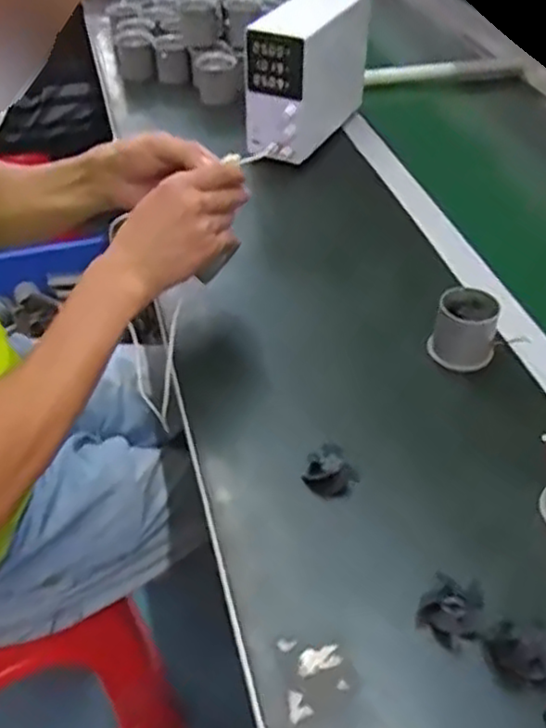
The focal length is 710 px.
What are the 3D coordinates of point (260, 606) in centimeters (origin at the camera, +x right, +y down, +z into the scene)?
(-0.8, 15.8, 45.5)

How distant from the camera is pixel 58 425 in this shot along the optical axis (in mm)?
501

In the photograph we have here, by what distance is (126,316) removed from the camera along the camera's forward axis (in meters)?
0.542

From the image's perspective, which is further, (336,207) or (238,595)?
(336,207)

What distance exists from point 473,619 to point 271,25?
2.145 feet

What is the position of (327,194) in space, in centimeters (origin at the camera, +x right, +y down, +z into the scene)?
(6.5, -19.9, 86.1)

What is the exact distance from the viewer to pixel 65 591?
71.4 cm

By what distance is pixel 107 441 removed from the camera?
778mm

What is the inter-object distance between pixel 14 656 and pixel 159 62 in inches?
32.45

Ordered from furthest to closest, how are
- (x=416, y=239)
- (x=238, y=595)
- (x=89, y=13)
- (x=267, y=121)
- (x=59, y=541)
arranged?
1. (x=89, y=13)
2. (x=267, y=121)
3. (x=416, y=239)
4. (x=59, y=541)
5. (x=238, y=595)

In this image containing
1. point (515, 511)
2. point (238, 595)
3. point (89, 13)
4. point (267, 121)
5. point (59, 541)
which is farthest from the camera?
point (89, 13)

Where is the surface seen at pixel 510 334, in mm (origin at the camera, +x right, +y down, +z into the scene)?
(212, -26, 642)

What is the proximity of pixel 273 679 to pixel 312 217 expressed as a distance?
55.1 cm

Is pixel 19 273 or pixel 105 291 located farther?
pixel 19 273

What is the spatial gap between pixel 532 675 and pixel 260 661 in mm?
161

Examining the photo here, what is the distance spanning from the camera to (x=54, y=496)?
670 millimetres

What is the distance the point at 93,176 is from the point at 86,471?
10.92 inches

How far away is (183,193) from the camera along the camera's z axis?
0.552 m

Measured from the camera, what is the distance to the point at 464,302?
24.34 inches

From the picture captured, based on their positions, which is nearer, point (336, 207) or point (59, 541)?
point (59, 541)

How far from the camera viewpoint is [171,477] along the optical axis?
0.786 m

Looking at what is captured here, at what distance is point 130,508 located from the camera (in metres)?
0.718

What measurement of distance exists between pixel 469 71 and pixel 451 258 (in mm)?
494
